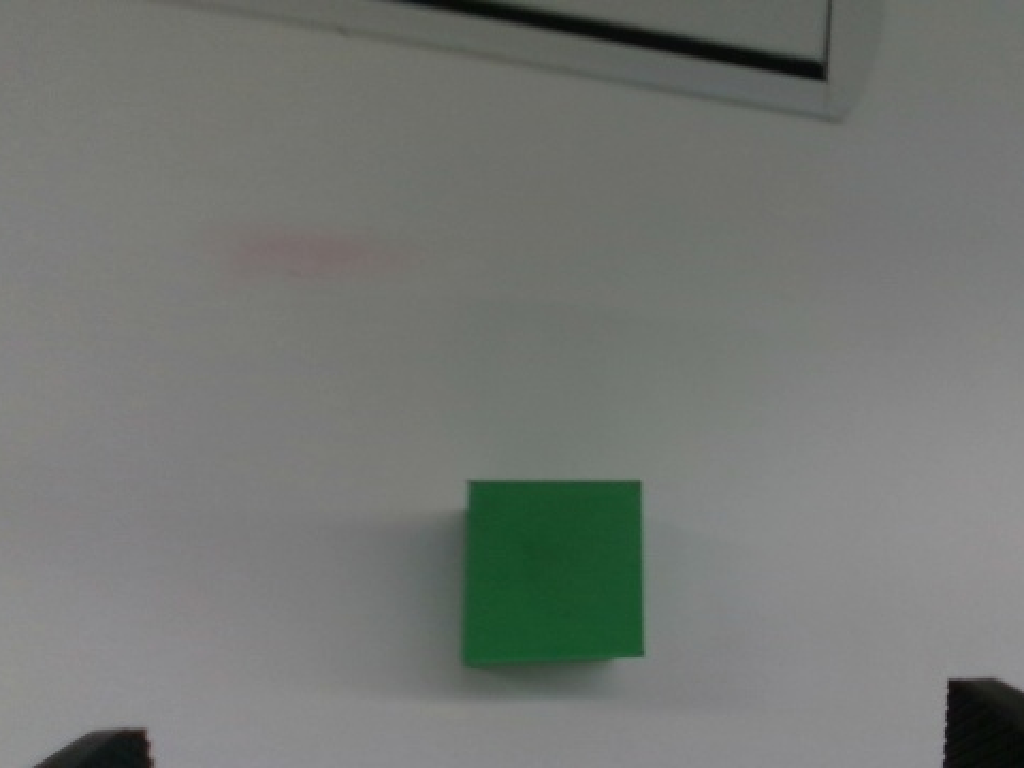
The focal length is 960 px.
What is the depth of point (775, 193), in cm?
36.4
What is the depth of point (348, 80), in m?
0.353
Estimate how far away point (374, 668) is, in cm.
29.7
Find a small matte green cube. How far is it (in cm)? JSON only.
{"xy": [555, 532], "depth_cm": 25.8}
